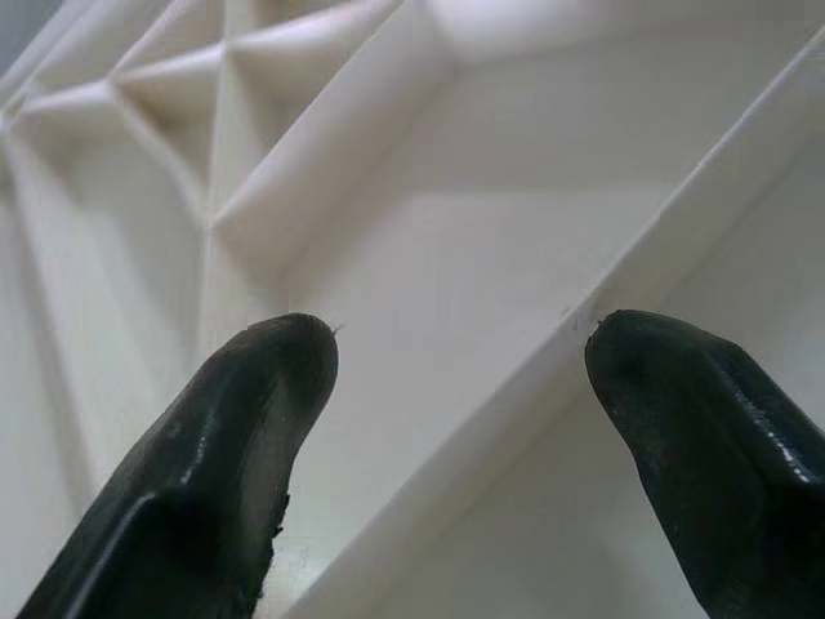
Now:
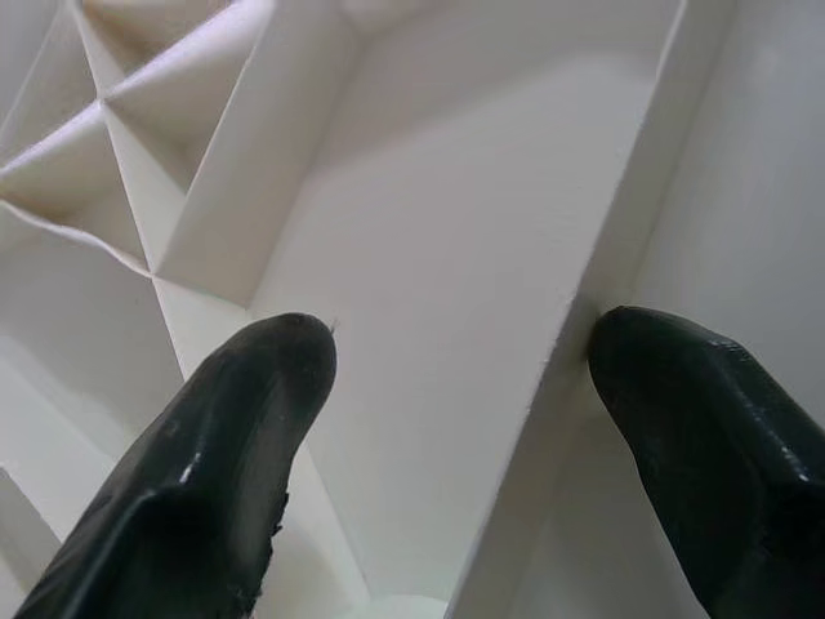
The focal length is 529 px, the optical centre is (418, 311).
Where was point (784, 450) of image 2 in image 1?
on the gripper
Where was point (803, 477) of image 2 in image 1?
on the gripper
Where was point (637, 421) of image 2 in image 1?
on the gripper
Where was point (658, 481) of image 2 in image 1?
on the gripper
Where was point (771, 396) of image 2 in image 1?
on the gripper
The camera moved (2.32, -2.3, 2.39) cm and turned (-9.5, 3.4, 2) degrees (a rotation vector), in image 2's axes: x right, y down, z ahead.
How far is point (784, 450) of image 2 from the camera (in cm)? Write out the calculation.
In image 1: it moves with the camera, so can't triangulate
Depth ≈ 5.7 cm
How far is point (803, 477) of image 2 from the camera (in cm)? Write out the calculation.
In image 1: it moves with the camera, so can't triangulate
Depth ≈ 5.5 cm
